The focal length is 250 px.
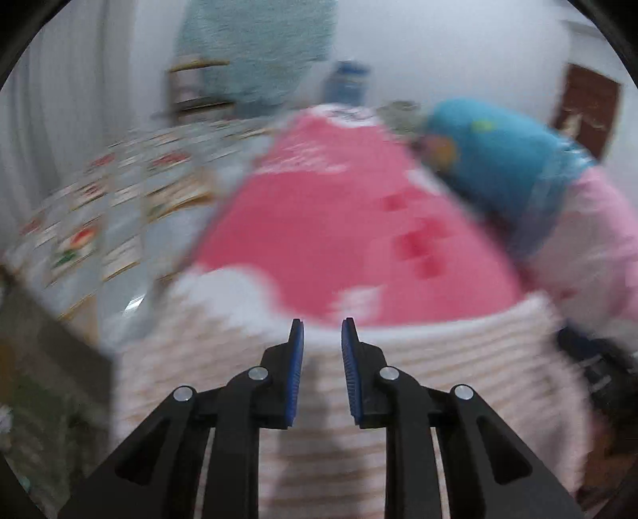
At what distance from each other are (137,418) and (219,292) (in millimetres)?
125

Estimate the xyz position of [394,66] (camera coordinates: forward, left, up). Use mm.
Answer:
(1165, -494, 1338)

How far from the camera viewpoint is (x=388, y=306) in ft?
0.674

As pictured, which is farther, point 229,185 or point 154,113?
point 154,113

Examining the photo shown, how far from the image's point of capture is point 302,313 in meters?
0.188

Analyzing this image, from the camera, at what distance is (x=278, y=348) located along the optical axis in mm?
99

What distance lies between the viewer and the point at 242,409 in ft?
0.201

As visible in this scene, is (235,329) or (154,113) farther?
(154,113)

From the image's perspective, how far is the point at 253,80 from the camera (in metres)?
1.605

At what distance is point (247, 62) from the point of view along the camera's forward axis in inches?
56.89

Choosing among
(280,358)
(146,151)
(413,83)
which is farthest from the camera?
(413,83)

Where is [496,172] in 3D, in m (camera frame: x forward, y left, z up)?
(0.328, -0.315, 0.167)

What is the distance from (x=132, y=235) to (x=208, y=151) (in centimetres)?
24.5

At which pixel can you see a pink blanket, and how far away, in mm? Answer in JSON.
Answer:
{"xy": [319, 223], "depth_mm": 267}

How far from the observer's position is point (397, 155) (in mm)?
484

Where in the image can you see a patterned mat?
(99, 223)

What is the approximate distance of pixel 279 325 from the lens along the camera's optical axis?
0.178m

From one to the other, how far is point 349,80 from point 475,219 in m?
1.665
